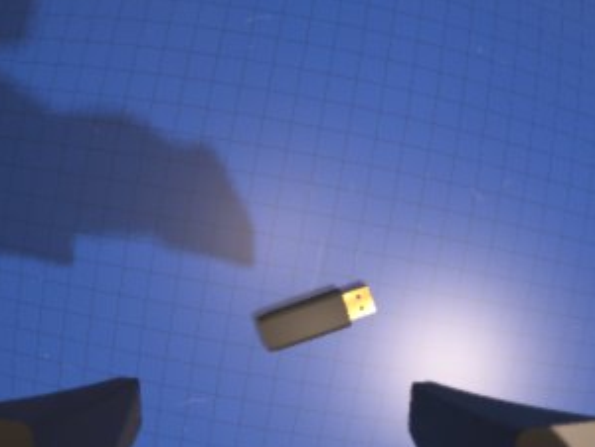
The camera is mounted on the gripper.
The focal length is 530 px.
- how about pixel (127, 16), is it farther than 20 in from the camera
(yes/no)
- No.
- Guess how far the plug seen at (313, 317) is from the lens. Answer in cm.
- 22.7 cm.
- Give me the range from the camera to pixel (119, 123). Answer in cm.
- 23.0 cm.
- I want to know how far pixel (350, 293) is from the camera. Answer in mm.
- 229 mm.
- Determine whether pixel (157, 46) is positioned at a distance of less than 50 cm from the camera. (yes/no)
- Yes.
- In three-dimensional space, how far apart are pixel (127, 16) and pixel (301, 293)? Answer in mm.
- 152 mm.
